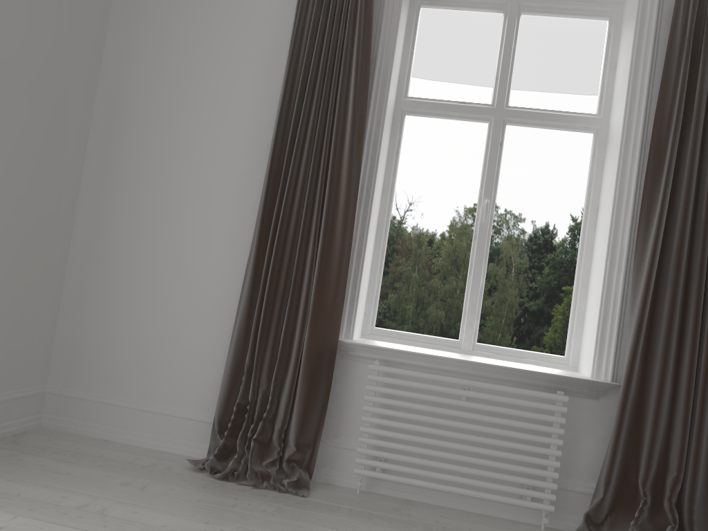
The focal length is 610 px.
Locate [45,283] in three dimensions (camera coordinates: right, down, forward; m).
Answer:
(-1.53, 0.09, 3.04)

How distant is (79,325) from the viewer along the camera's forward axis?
3157 millimetres

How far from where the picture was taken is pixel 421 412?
9.41ft

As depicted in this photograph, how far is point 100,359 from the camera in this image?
3.13 m

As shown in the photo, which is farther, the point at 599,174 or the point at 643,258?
the point at 599,174

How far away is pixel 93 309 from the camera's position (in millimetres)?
3152

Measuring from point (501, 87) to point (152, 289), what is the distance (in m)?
2.10

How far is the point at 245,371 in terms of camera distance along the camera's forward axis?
9.49 ft

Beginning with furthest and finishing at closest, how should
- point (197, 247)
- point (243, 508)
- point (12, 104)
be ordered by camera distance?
point (197, 247), point (12, 104), point (243, 508)

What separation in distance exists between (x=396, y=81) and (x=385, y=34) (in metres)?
0.29

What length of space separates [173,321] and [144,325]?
153mm

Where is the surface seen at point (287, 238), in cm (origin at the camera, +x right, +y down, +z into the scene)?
(-31, -13, 290)

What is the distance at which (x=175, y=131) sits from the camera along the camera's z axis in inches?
124

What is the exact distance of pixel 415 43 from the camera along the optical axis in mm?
3360

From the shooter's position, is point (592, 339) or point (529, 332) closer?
point (592, 339)

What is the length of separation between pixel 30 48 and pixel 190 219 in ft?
3.37

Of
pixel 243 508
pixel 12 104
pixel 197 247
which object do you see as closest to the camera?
pixel 243 508

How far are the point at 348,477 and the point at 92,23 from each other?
2595mm

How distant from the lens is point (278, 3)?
312 centimetres

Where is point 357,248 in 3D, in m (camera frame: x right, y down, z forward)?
(0.02, -0.08, 2.99)

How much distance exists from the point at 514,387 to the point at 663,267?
0.83m

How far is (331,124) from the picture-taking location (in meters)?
2.93

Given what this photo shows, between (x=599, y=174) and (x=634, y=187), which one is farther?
(x=599, y=174)
